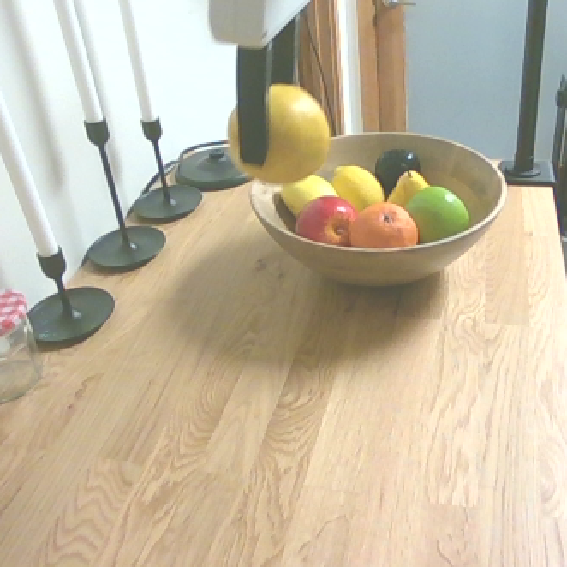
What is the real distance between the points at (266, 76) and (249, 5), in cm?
7.4
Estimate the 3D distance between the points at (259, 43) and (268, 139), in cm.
7.6
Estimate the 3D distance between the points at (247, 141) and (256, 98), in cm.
3.8
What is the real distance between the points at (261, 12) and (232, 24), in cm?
1.9
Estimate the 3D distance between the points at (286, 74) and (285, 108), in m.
0.029
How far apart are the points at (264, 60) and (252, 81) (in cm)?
1.9
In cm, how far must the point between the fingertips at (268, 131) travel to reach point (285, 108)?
3.5
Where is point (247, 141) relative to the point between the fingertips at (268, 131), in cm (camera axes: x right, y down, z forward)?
-1.2, 1.3, -3.9
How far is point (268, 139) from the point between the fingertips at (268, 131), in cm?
4.5
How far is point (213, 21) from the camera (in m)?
0.405
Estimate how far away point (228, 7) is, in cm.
40.0
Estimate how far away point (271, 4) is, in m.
0.411
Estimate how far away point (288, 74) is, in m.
0.552
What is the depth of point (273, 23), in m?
0.422
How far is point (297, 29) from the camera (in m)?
0.539
